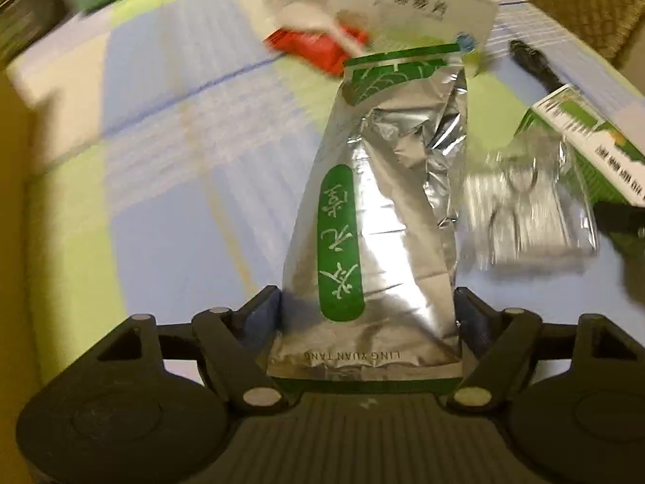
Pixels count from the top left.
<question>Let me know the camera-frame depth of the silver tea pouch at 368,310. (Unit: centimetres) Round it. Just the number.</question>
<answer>12</answer>
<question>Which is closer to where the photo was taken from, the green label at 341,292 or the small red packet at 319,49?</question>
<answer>green label</answer>
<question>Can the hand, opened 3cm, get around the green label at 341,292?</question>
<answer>Yes.</answer>
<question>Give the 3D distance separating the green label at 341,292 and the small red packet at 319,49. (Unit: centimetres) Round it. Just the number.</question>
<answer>19</answer>
